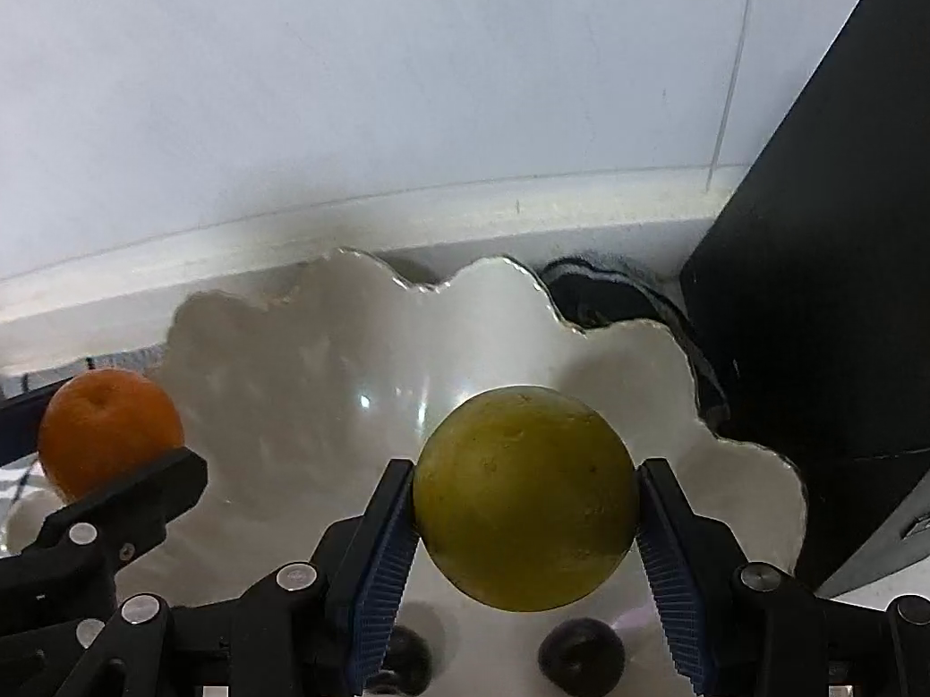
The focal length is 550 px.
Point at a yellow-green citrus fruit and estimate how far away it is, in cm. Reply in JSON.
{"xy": [526, 492], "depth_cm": 9.6}
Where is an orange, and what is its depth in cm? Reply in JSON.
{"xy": [108, 420], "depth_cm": 11.5}
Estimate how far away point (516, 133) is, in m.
0.229
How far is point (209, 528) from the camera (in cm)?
19.2
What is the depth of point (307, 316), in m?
0.205
